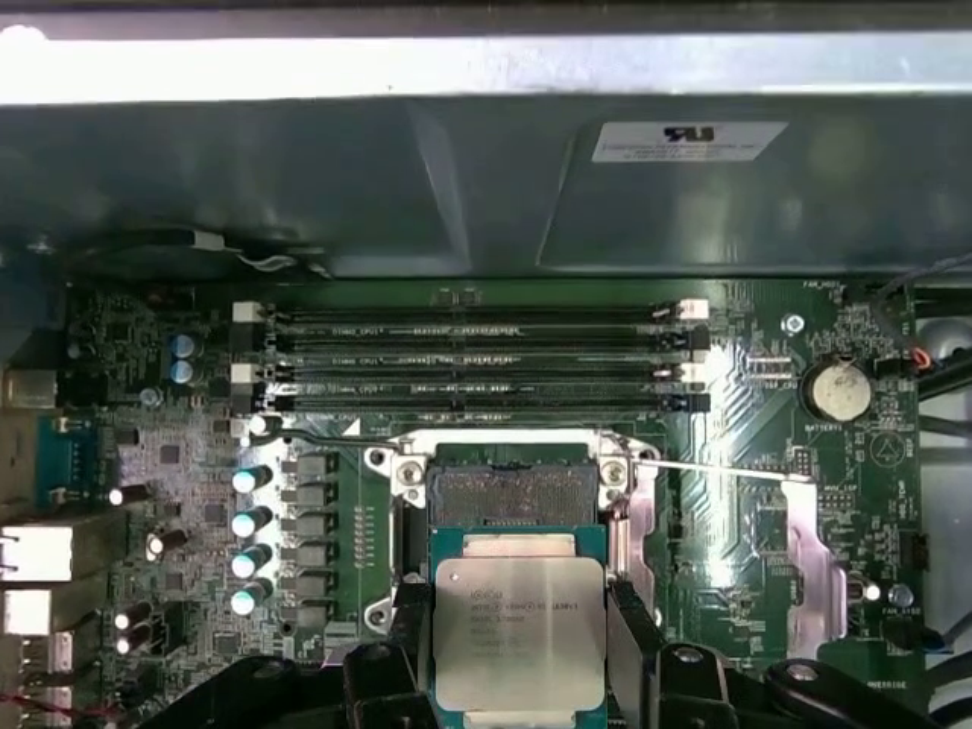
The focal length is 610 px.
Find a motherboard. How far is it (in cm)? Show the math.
Position in the image: (306, 447)
Edges: (37, 508), (919, 486)
Size in pixels = √((919 − 37)² + (508 − 486)²) = 882 px
Real size ≈ 30.2 cm
Depth = focal length × real size / size in pixels = 610 × 30.2 / 882 = 20.9 cm
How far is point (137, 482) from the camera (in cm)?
21.3
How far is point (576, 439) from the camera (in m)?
0.209
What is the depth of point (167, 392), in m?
0.215
